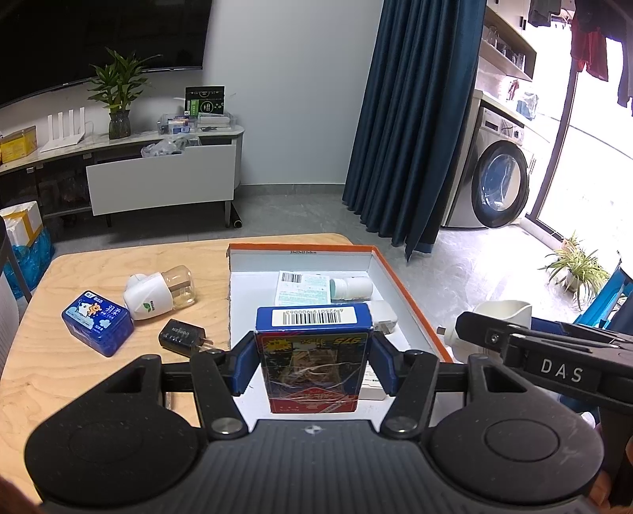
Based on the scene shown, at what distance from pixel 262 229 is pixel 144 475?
1.372m

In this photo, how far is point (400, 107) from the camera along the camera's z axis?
117.5cm

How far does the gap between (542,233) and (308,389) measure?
110.72 inches

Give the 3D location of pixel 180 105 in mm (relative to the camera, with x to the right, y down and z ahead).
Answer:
(-681, -831, 1201)

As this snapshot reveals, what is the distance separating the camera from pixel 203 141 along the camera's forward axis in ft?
3.454

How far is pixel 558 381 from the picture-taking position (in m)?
0.085

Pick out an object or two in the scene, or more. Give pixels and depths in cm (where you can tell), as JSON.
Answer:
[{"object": "wooden counter", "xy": [79, 379], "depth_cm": 23.2}, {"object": "blue tin", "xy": [97, 322], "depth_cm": 26.6}, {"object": "pale green carton", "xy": [302, 288], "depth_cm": 37.3}, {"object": "orange-rimmed tray", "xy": [391, 290], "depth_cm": 41.3}, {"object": "white pill bottle", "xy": [351, 288], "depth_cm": 39.8}, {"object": "clear bottle", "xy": [158, 292]}]

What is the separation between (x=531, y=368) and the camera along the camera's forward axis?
9.9 cm

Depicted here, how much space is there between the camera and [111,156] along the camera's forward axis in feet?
2.991

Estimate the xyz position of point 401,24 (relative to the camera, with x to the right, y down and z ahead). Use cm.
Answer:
(42.7, -122.3, 103.3)

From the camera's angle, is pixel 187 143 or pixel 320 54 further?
pixel 320 54

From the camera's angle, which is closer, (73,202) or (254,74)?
(73,202)

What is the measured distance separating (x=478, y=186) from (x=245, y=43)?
1.482 m

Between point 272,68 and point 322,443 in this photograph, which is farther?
point 272,68

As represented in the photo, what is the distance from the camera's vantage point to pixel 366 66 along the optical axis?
54.56 inches

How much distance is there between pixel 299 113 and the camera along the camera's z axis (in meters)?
1.468

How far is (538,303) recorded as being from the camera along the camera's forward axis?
124.9cm

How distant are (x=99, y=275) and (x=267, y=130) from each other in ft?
4.419
